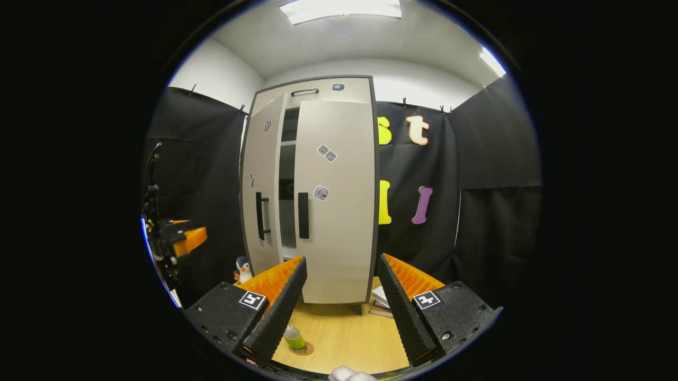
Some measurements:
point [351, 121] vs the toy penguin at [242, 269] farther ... The toy penguin at [242, 269].
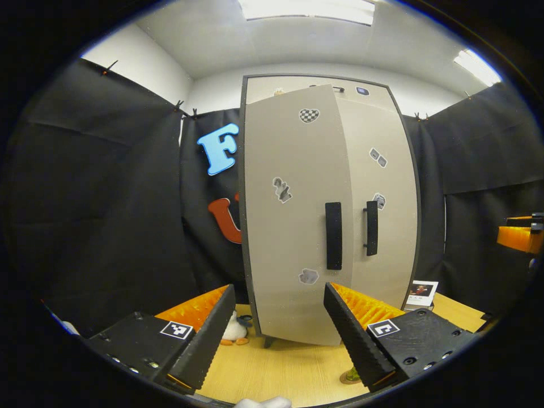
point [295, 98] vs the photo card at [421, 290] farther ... The photo card at [421, 290].
